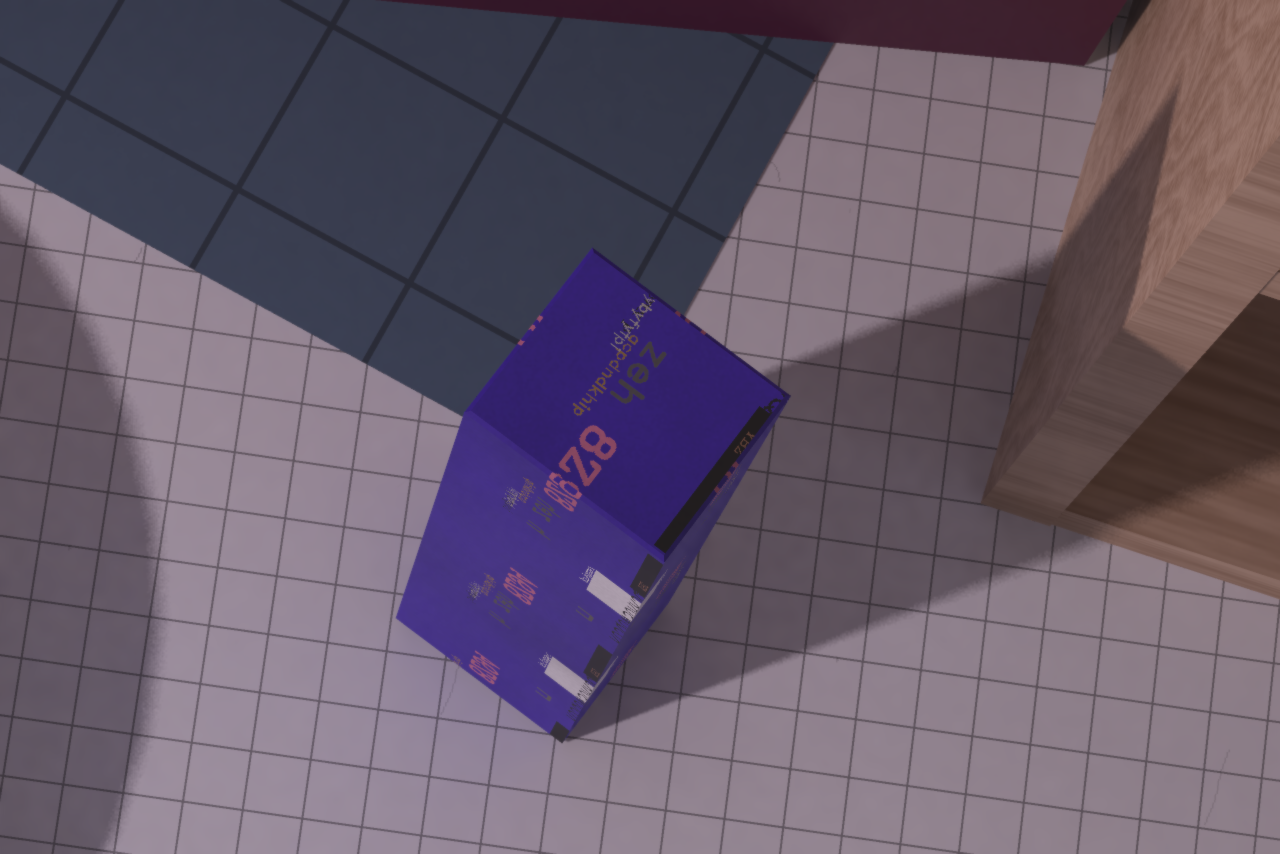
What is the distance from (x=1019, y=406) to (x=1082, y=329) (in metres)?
0.074

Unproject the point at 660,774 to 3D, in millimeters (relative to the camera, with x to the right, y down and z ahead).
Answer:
(4, 72, 1132)

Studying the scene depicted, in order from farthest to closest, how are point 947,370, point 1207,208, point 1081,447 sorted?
point 947,370 > point 1081,447 > point 1207,208

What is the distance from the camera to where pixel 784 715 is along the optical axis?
113.8 centimetres

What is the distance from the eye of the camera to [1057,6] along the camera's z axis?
3.723 ft

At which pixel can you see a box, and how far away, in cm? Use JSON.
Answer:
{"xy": [582, 493], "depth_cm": 94.2}

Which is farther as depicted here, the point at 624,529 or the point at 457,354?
the point at 457,354

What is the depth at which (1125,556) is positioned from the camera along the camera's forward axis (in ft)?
3.781

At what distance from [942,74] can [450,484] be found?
0.715 feet

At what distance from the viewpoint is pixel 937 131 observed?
116.8 cm

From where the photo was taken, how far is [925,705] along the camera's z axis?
1.141 meters

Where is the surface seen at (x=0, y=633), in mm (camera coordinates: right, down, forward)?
(-131, 42, 1124)

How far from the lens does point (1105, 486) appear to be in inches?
44.86

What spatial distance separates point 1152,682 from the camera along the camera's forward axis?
1.147 meters

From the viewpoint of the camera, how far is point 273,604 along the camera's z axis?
113.2cm

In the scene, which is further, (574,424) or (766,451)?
(766,451)

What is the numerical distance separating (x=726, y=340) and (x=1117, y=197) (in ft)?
0.357

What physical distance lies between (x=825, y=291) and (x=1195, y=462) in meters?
0.086
